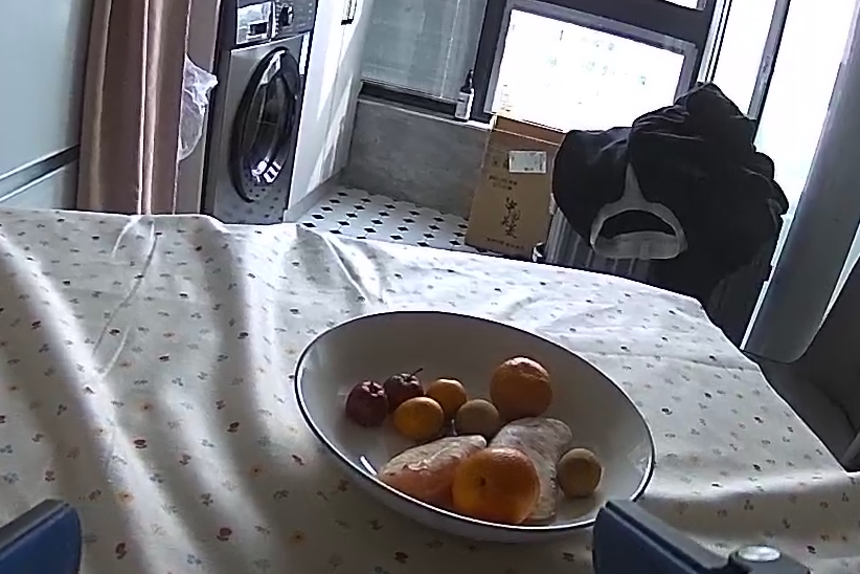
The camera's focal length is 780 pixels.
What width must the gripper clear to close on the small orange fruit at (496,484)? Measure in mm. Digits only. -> 43
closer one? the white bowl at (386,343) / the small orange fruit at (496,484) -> small orange fruit
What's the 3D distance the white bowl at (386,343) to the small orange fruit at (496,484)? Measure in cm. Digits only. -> 14.9
